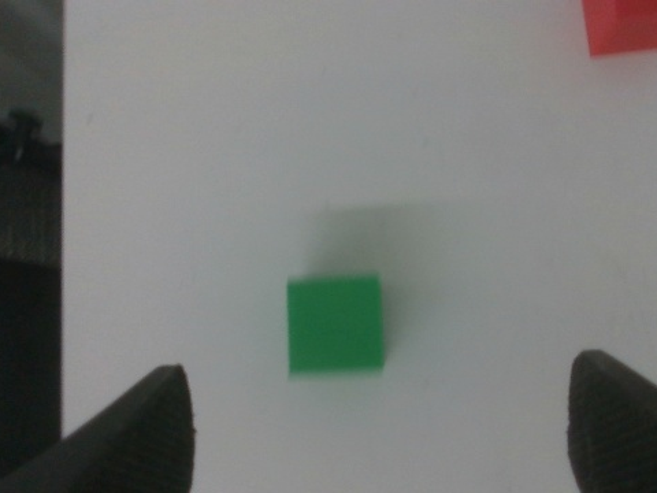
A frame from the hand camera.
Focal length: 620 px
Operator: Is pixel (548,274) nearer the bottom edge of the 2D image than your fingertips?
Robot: No.
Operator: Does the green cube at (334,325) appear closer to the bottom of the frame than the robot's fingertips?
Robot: No.
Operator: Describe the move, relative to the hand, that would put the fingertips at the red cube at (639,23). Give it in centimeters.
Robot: Right: 15.0 cm, up: 6.4 cm, forward: 26.9 cm.
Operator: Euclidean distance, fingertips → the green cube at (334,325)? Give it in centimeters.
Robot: 20.4 cm.
